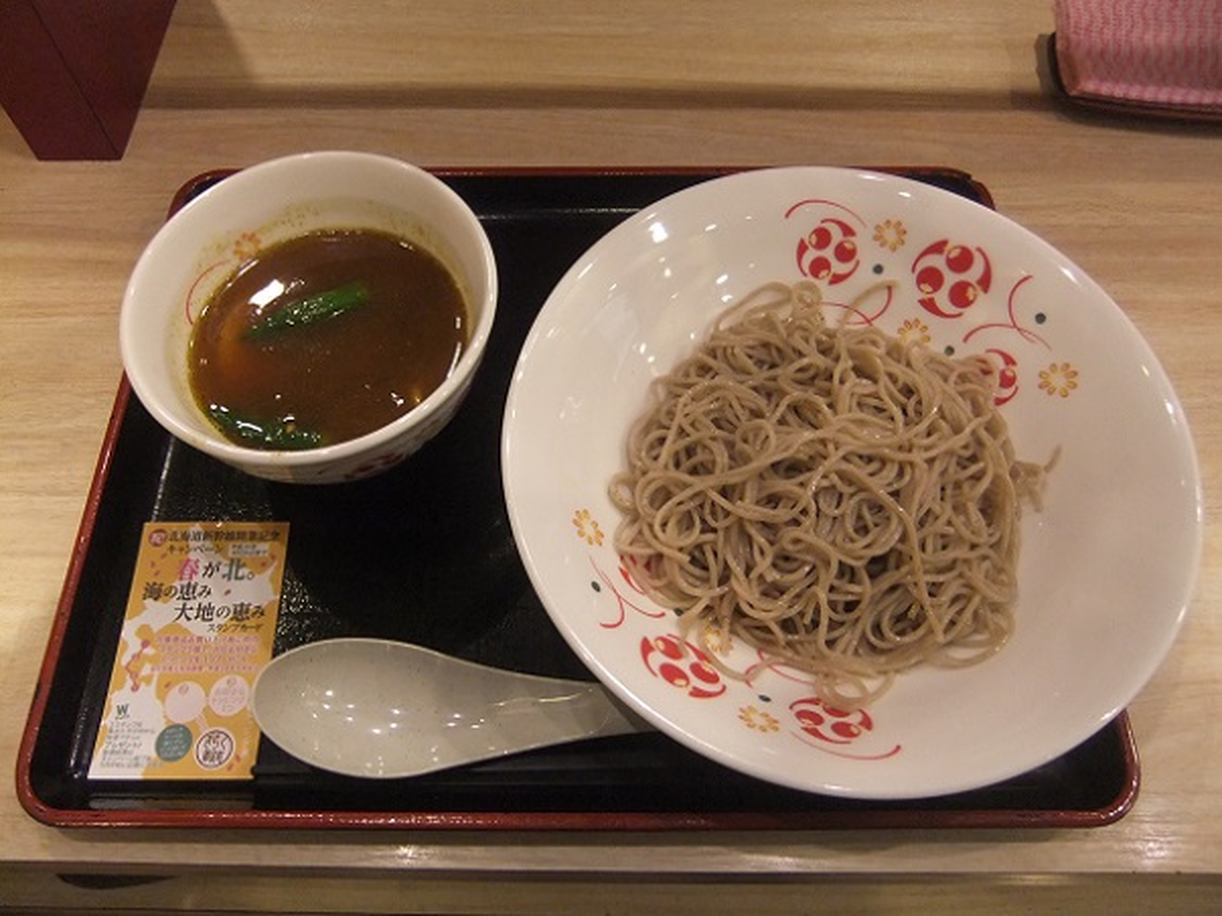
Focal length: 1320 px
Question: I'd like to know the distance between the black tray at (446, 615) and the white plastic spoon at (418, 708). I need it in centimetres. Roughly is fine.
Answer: 4

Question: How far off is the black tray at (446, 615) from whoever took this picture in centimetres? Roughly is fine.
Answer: 47

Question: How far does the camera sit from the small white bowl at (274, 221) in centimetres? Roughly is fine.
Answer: 48

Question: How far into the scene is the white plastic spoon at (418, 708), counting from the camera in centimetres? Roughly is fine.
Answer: 44

